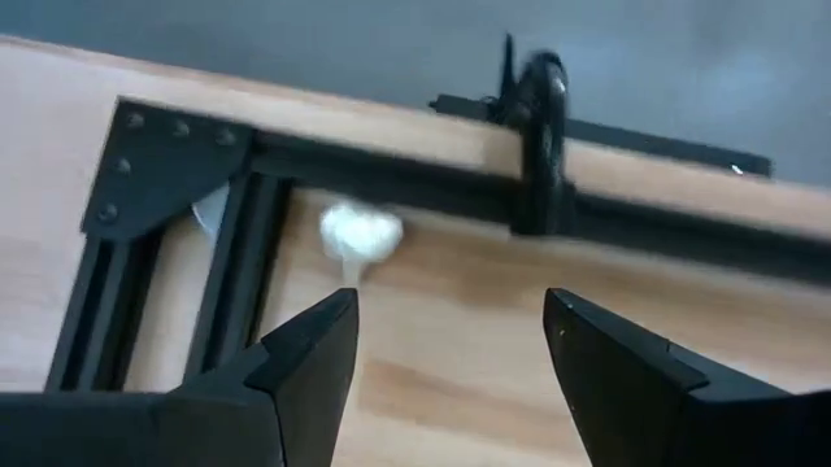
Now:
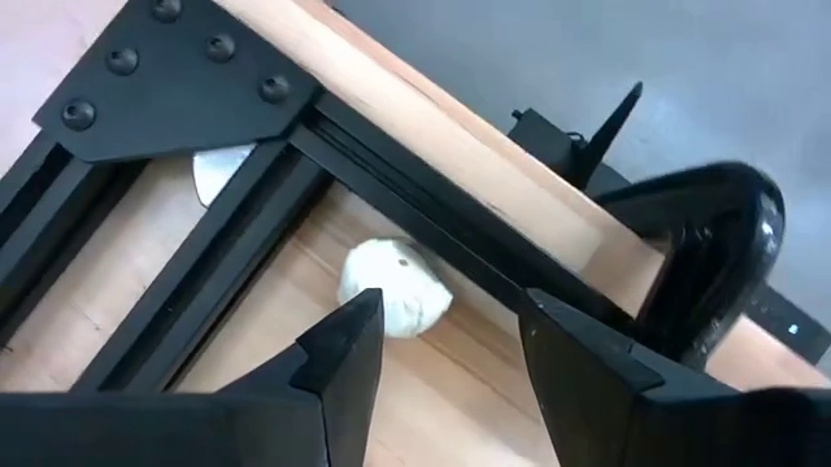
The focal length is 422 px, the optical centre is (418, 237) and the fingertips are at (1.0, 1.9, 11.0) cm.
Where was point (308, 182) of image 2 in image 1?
[274, 192]
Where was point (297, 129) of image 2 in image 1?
[253, 159]
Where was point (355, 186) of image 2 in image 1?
[306, 178]
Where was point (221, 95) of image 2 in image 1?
[193, 160]
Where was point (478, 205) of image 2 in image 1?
[395, 158]
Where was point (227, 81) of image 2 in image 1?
[192, 150]
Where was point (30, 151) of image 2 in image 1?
[87, 253]
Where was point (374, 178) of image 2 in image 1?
[316, 168]
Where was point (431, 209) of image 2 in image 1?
[365, 174]
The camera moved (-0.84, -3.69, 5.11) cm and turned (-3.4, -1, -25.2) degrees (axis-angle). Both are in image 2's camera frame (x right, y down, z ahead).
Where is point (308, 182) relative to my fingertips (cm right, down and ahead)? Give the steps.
Match in image 1: (274, 192)
Lens distortion: small
With the camera's turn undone = (274, 192) rotated by (3.4, 1, 25.2) degrees = (319, 111)
Disparity in y = 111 - 182 = -71 px
Pixels from centre = 111 - 237 = -126 px
Depth = (focal length × move down - pixels from centre × move ahead) / disparity = (422 × (-3.69) - (-126) × 5.11) / (-71) = (-1557.18 - (-643.86)) / (-71) = -913.32 / (-71) = 12.9 cm
Right of the camera = (x - centre x) × depth / focal length = (308 - 418) × 12.9 / 422 = -3.4 cm
Down from the camera = (y - centre y) × depth / focal length = (182 - 237) × 12.9 / 422 = -1.7 cm
Offset = (right, down, depth) - fingertips = (-3.4, -1.7, 12.9) - (1.0, 1.9, 11.0) = (-4.4, -3.6, 1.9) cm
Between the fingers? no
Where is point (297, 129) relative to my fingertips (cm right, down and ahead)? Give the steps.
Match in image 1: (253, 159)
Lens distortion: small
With the camera's turn undone = (253, 159) rotated by (3.4, 1, 25.2) degrees = (313, 72)
Disparity in y = 72 - 129 = -57 px
Pixels from centre = 72 - 237 = -165 px
Depth = (focal length × move down - pixels from centre × move ahead) / disparity = (422 × (-3.69) - (-165) × 5.11) / (-57) = (-1557.18 - (-843.15)) / (-57) = -714.03 / (-57) = 12.5 cm
Right of the camera = (x - centre x) × depth / focal length = (297 - 418) × 12.5 / 422 = -3.6 cm
Down from the camera = (y - centre y) × depth / focal length = (129 - 237) × 12.5 / 422 = -3.2 cm
Offset = (right, down, depth) - fingertips = (-3.6, -3.2, 12.5) - (1.0, 1.9, 11.0) = (-4.6, -5.1, 1.5) cm
Between the fingers? no
